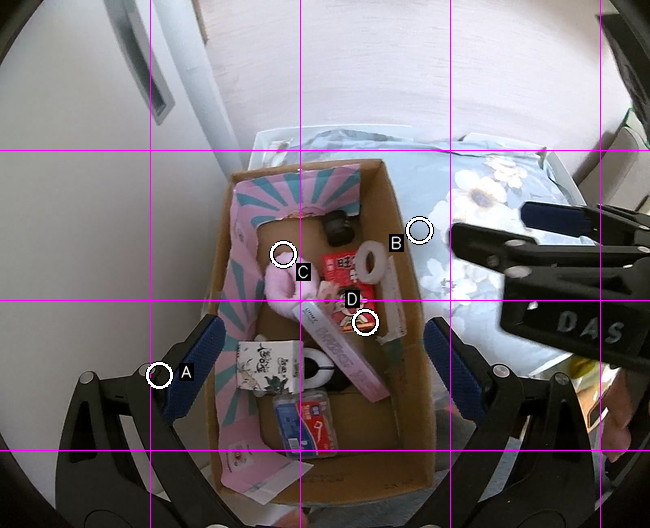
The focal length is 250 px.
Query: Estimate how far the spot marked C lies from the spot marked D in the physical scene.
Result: 11.4 cm
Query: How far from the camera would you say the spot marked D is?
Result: 24.9 cm
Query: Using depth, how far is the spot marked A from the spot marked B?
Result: 32.9 cm
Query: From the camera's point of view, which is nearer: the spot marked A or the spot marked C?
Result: the spot marked A
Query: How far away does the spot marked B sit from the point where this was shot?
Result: 32.3 cm
